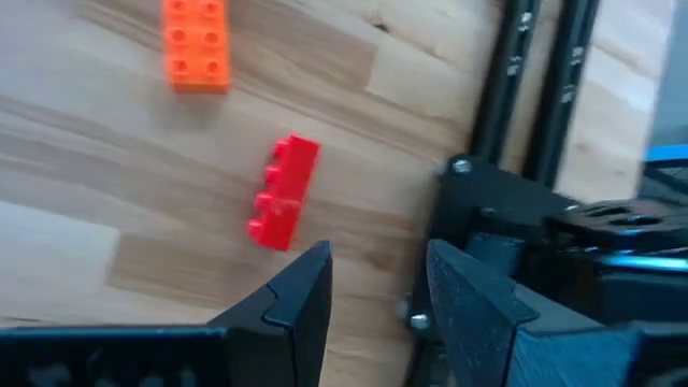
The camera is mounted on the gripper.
Q1. What gripper opening do I need for the red block at column 290, row 170 (cm)?
A1. 2.2 cm.

Q2. Along its longest axis, how long is the red block at column 290, row 170?
A) 1.6 cm B) 6.3 cm C) 3.2 cm
A2. B

Q3. Calculate the distance from the red block at column 290, row 170 to the orange block at column 195, row 17.
A) 9.8 cm B) 6.4 cm
A3. A

